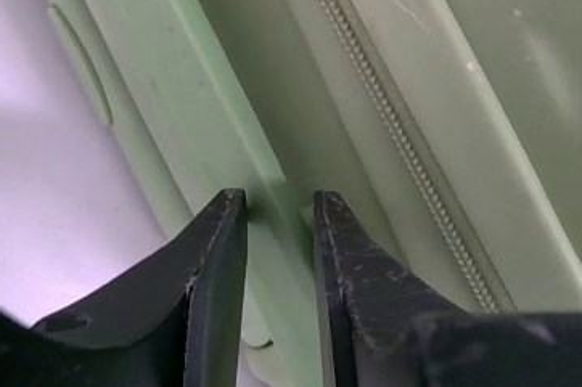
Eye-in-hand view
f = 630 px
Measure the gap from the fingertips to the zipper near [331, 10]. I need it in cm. 4.8
